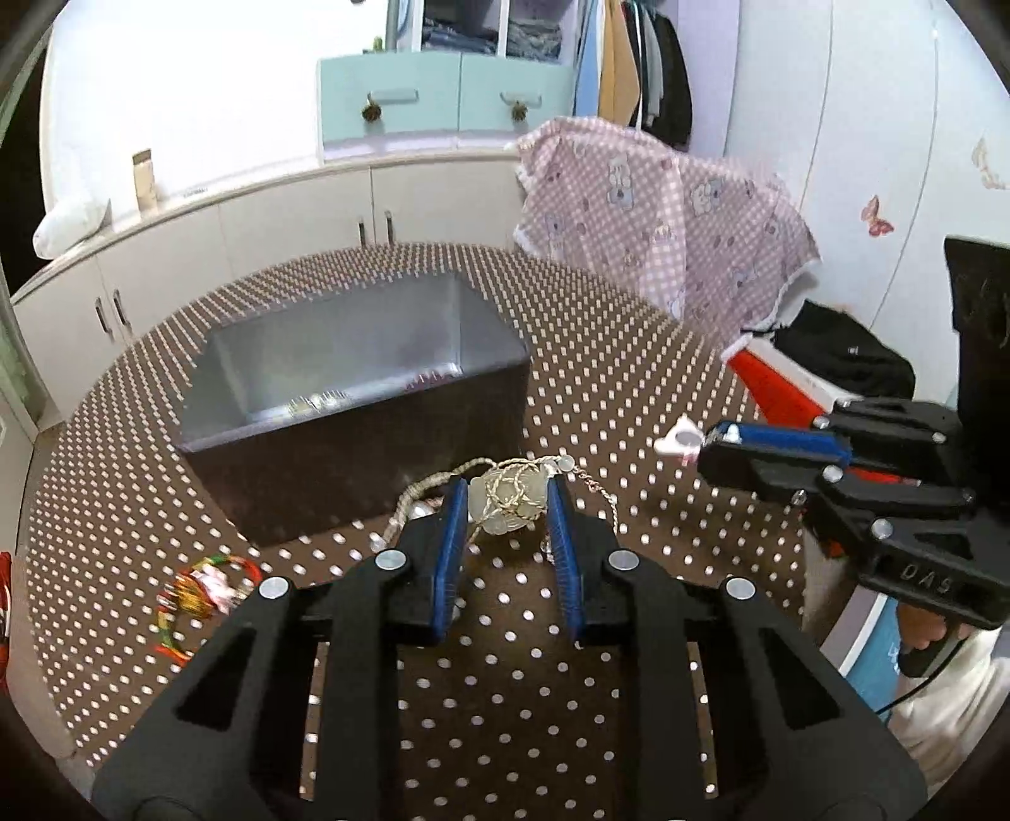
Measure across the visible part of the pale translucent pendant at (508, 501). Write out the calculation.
Physical span ≈ 2.3 cm
Opposite edges: (508, 467), (508, 532)
Span in the image = 532 - 467 = 65 px
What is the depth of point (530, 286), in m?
0.356
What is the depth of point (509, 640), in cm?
12.7
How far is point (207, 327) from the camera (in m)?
0.282
